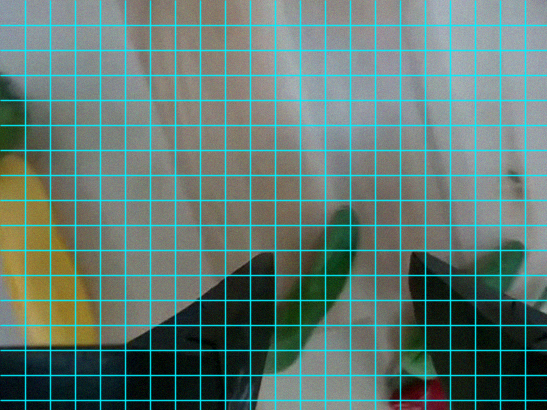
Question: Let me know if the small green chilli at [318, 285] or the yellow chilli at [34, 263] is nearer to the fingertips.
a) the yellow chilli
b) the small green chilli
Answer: b

